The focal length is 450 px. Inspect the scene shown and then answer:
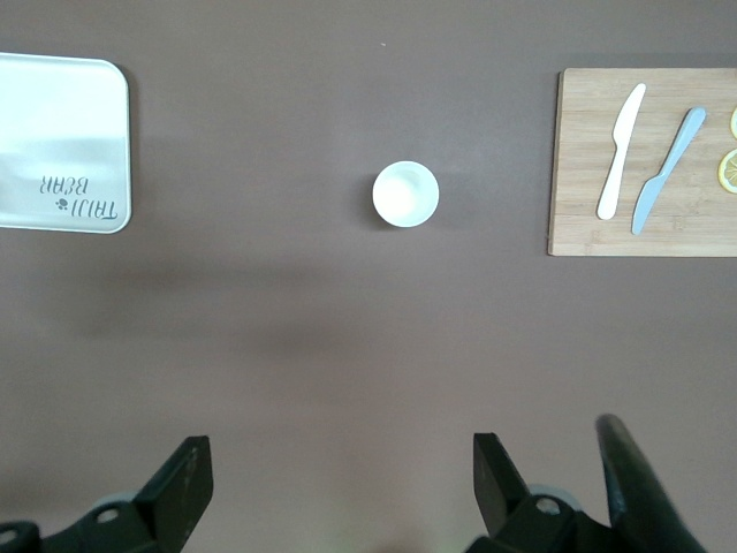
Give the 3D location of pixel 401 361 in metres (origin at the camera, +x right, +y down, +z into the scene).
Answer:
(0.043, 0.118, 0.633)

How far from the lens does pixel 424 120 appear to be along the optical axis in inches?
22.94

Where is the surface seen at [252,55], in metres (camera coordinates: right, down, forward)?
(-0.152, -0.286, 0.570)

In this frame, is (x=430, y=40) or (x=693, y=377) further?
(x=693, y=377)

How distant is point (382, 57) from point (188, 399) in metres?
0.54

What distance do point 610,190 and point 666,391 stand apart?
1.006 ft

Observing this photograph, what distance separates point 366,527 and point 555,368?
37.2cm

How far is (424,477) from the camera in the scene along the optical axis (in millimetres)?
663

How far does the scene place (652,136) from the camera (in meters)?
0.57

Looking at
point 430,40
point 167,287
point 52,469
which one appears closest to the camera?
point 430,40

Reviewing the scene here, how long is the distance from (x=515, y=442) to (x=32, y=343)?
714 mm

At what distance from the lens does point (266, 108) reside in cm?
58.0

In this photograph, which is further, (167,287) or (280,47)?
(167,287)

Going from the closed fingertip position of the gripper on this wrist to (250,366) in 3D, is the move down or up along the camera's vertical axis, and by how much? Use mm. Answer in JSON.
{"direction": "down", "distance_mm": 67}

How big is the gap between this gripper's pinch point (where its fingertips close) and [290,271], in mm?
466

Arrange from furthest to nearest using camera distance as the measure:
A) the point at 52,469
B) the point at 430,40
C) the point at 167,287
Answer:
1. the point at 52,469
2. the point at 167,287
3. the point at 430,40

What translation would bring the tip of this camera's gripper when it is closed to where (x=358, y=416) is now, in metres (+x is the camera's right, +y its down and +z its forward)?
(-0.007, 0.141, 0.484)

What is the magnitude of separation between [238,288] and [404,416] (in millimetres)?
299

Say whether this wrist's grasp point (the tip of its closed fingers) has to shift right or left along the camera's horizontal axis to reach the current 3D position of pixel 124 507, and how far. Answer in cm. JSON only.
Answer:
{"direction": "left", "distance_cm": 4.8}

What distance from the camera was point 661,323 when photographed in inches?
24.53

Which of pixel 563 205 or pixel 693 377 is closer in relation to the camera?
pixel 563 205

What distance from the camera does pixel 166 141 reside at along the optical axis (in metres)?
0.59

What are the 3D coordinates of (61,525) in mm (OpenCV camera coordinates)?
(-475, 380, 679)

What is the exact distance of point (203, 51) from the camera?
1.866 feet

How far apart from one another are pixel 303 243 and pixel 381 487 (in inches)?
15.03

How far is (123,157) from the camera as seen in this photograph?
23.15 inches

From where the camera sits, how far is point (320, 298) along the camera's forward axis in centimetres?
62.0
